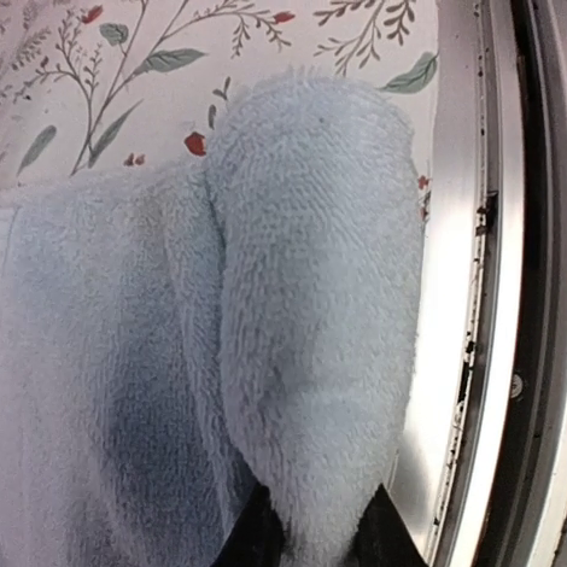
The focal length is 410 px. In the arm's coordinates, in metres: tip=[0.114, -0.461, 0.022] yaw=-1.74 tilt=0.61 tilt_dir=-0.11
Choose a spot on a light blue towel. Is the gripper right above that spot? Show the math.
Light blue towel: pixel (165, 334)
Going straight down, the gripper lands at: (319, 491)
Offset right in the image ≈ -0.041 m
Offset up in the image ≈ 0.040 m
Image right, in the arm's axes = (cos(yaw), sin(yaw)) = (cos(-1.74), sin(-1.74)) = (-0.168, -0.986)
Image up, in the arm's axes = (-sin(yaw), cos(yaw)) = (0.986, -0.168)
Move = offset right · image right + offset up · image up = -0.041 · (-0.168, -0.986) + 0.040 · (0.986, -0.168) = (0.046, 0.034) m
New position = tip + move = (0.114, -0.461) + (0.046, 0.034) = (0.160, -0.427) m
Length of the move = √(0.046² + 0.034²) = 0.057 m
Lined up (within 0.02 m)? 0.057 ≥ 0.02, so no
